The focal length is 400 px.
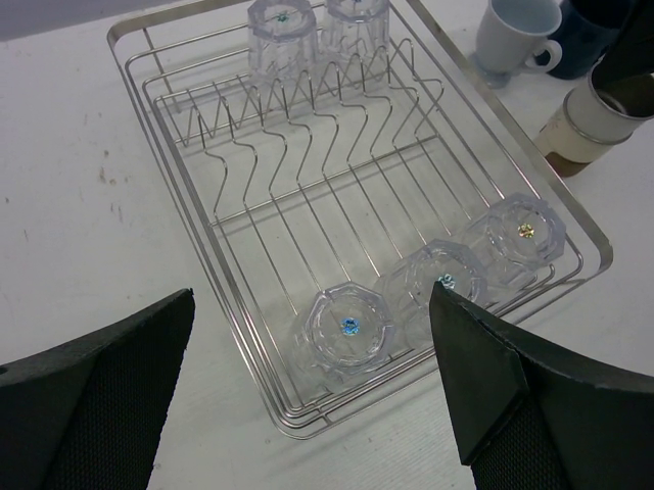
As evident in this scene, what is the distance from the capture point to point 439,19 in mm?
566

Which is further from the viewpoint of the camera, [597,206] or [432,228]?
[597,206]

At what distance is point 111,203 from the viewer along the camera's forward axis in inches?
16.47

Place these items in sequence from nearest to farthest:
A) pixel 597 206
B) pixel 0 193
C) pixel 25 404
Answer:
pixel 25 404
pixel 0 193
pixel 597 206

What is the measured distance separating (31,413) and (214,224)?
1.189ft

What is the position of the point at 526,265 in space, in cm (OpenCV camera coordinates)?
(15.6, 1.4, 32.1)

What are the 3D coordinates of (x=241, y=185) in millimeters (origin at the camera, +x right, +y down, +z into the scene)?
(-101, -69, 440)

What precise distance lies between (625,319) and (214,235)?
0.45 m

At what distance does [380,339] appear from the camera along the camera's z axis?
0.28 metres

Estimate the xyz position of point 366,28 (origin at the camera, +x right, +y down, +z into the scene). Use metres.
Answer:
(0.034, -0.225, 0.404)

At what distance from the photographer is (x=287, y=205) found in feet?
1.43

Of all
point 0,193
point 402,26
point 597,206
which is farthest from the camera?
point 402,26

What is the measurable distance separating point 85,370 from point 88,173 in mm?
419

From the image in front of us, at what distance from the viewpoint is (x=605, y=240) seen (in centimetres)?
32.6

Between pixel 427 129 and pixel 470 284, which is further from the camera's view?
pixel 427 129

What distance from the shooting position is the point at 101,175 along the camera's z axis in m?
0.43

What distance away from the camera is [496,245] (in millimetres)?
320

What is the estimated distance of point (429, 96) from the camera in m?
0.49

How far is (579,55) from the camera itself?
1.674 ft

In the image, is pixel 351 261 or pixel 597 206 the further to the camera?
pixel 597 206

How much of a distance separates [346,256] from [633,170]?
15.39 inches

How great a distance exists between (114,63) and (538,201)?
19.80 inches

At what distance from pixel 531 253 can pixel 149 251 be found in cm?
35.7
